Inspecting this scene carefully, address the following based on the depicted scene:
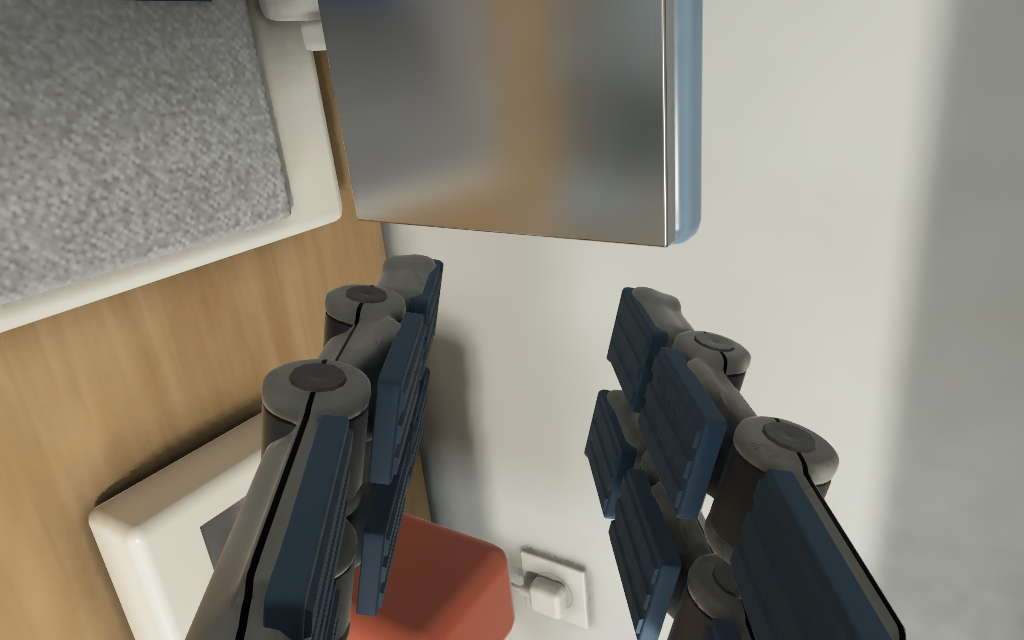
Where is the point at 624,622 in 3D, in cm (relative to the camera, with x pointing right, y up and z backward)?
(12.6, -33.8, -74.5)

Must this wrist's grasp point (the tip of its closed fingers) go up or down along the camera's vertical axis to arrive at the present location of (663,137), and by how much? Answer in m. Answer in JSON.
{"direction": "up", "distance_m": 0.106}

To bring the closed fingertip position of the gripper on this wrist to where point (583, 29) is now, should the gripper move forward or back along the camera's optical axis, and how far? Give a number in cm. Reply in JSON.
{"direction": "forward", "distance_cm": 17.9}

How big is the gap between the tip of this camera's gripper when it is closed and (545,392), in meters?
0.542

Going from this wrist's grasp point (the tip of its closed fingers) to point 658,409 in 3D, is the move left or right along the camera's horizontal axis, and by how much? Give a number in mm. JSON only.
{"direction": "right", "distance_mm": 25}

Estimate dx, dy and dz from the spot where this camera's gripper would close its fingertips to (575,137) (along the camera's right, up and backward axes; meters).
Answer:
(0.031, 0.114, -0.203)

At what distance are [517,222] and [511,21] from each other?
0.108 meters

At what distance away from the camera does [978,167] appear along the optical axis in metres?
0.428

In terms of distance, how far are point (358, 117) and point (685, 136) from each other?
8.76 inches

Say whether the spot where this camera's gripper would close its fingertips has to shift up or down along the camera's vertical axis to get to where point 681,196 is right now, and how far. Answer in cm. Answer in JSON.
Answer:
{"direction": "up", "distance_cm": 8.2}

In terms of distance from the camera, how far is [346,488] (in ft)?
0.288

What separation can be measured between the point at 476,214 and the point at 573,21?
0.417 feet

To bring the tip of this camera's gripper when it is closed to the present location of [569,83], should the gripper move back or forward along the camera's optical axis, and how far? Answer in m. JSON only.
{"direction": "forward", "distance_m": 0.194}

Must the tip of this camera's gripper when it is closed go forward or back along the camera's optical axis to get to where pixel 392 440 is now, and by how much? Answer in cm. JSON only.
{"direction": "back", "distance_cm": 4.5}

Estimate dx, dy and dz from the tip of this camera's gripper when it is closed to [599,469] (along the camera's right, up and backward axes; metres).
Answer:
(0.019, -0.018, -0.013)

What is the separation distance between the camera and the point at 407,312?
0.124 meters

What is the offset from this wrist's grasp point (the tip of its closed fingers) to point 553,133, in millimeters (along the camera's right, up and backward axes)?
(20, 118, -210)

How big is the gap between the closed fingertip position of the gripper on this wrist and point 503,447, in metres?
0.612

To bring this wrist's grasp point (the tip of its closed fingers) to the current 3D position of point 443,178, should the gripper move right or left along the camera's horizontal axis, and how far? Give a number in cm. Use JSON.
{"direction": "left", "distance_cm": 4.5}

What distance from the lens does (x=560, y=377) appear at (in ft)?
2.192
